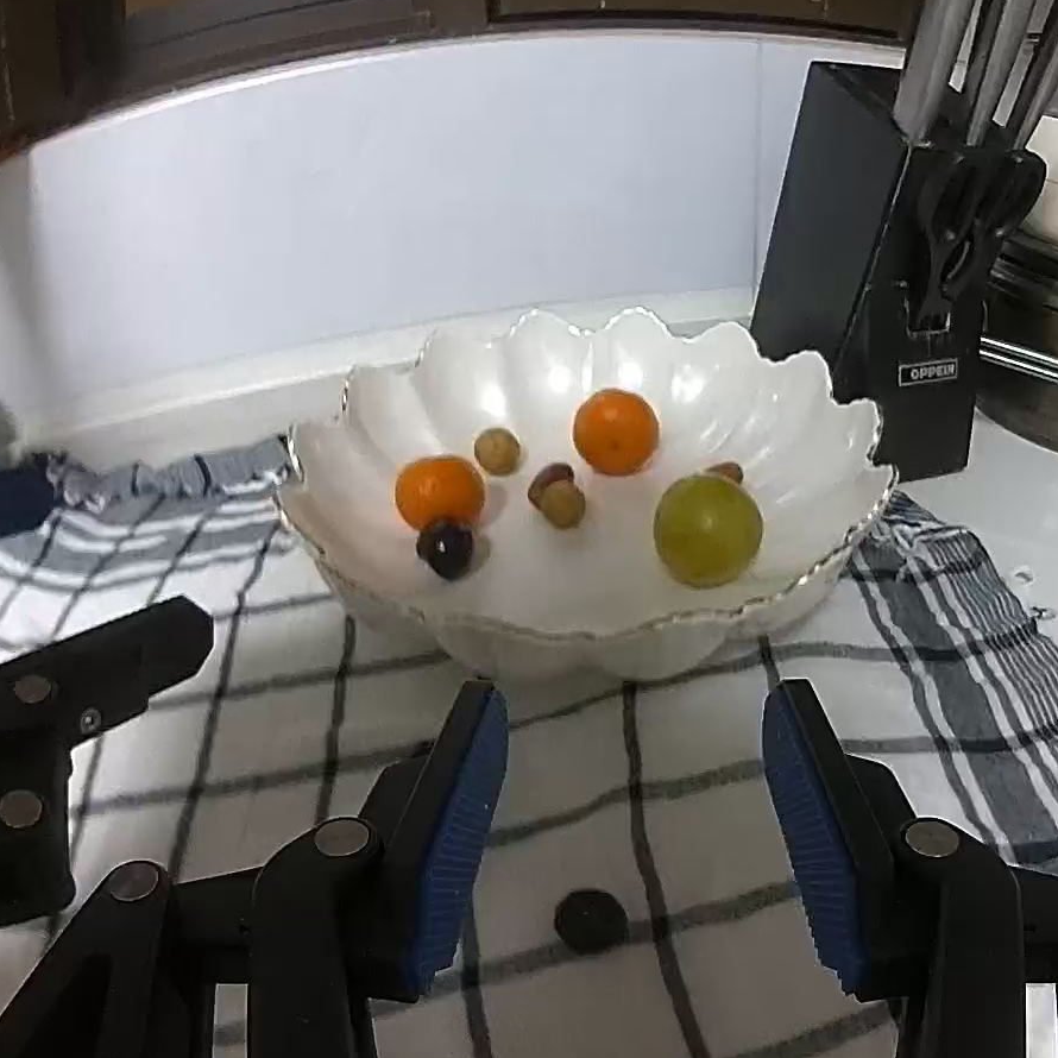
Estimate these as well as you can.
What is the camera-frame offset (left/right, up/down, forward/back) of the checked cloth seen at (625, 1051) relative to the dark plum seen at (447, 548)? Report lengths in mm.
Right: 83 millimetres, down: 138 millimetres and back: 160 millimetres.
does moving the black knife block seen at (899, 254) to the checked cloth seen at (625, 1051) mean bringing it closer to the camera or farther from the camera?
Closer.
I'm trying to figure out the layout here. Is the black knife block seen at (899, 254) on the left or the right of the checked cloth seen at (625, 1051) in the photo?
Right.
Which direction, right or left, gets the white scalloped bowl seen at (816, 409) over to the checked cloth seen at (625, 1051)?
Left.
